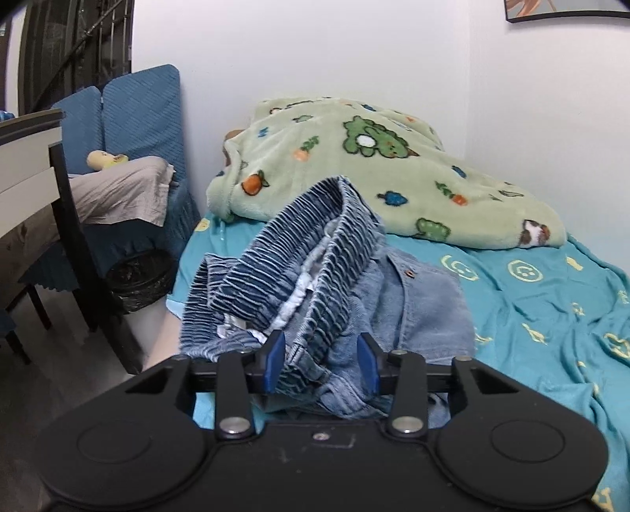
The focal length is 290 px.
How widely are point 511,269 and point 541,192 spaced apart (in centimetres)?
54.8

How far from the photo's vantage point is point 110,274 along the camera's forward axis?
666 mm

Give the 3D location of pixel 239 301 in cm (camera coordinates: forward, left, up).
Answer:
(20.2, 5.8, -2.2)

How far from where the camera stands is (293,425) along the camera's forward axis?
60 millimetres

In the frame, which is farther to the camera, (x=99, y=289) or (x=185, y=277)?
(x=99, y=289)

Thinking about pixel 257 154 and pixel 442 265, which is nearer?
pixel 442 265

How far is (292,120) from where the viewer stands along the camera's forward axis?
0.713m

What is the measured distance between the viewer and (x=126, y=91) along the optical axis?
2.496 ft

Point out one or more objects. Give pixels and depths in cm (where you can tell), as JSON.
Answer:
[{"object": "waistband", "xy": [299, 260]}, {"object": "black bin", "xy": [138, 280], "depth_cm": 68.0}, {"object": "desk", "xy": [28, 166]}, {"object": "blue chair", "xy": [138, 118], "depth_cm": 82.3}]

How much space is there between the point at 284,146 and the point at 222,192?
7.05 inches

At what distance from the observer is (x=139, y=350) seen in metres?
0.720

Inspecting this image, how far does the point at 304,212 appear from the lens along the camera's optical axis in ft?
0.790

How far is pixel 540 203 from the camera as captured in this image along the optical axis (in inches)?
23.57

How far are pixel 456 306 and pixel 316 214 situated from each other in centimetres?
18.5

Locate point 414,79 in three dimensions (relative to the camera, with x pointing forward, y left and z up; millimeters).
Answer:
(982, -379, 786)

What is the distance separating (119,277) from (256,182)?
0.495 m

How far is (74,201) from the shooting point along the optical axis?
57.4 cm

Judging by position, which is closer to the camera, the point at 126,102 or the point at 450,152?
the point at 126,102
